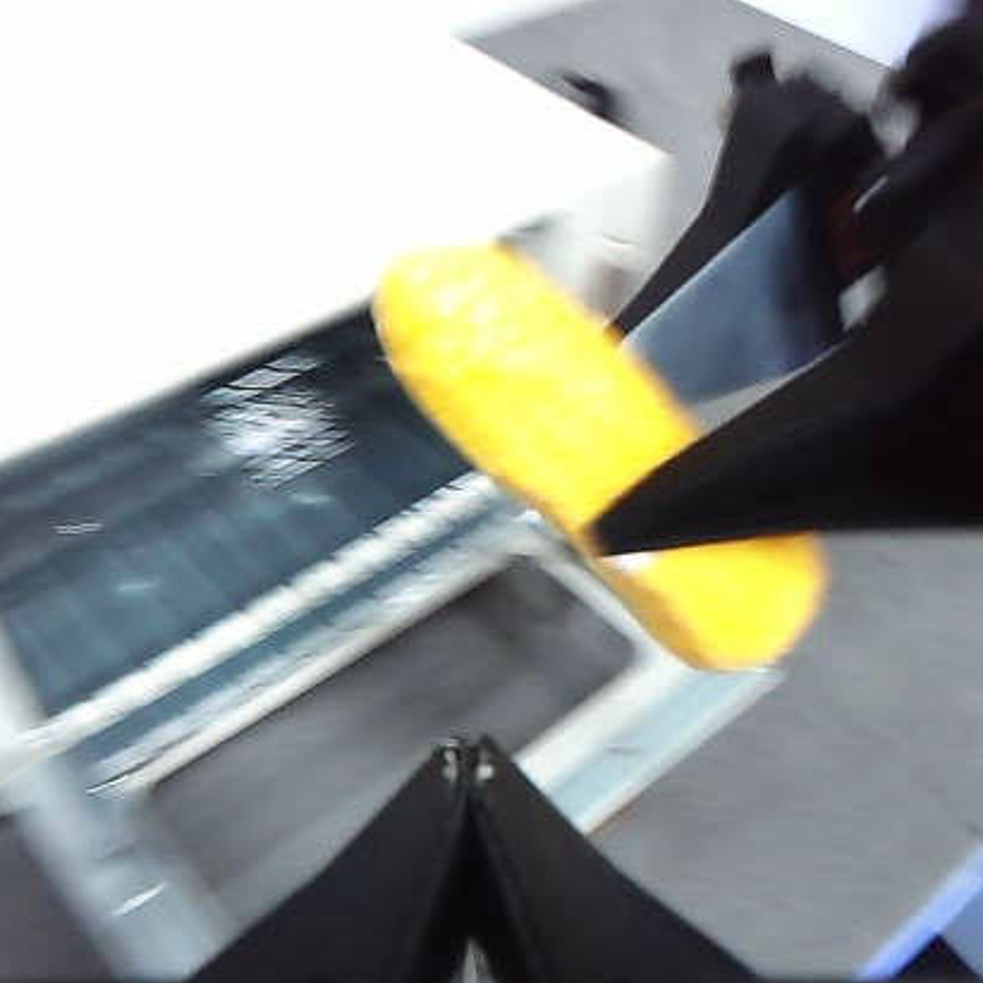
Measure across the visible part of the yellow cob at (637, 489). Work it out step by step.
Real size ≈ 10.6 cm
Edges: (399, 260), (796, 642)
Size in pixels = √((796 - 399)² + (642 - 260)²) = 551 px
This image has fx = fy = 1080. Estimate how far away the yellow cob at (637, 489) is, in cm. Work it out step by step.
Depth = focal length · real size / size in pixels = 1080 · 10.6 / 551 = 20.8 cm
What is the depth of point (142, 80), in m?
0.486
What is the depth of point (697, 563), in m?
0.198
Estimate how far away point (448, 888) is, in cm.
10.2
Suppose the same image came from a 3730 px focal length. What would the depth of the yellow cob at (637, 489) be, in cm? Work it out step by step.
Depth = focal length · real size / size in pixels = 3730 · 10.6 / 551 = 71.8 cm
